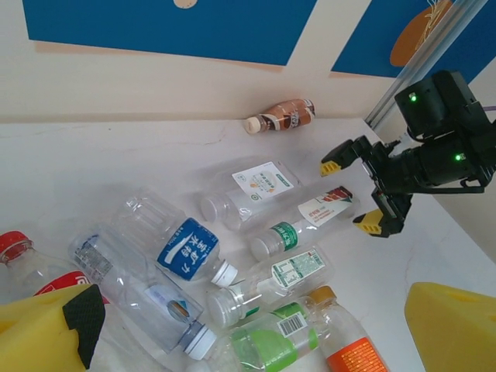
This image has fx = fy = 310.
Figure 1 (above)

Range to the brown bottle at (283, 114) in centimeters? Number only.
62.8
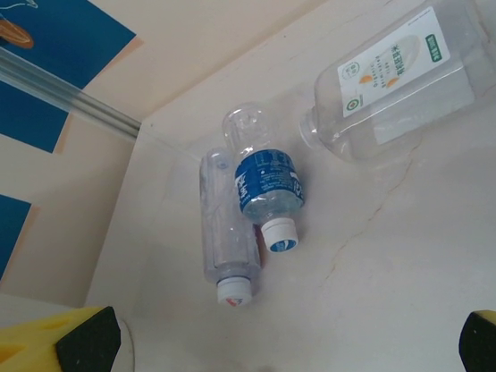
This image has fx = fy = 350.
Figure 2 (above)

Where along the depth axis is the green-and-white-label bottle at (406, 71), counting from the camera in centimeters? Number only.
25.5
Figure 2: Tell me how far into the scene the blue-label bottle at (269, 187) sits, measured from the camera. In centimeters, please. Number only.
31.7
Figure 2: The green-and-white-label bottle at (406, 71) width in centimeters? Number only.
8.9
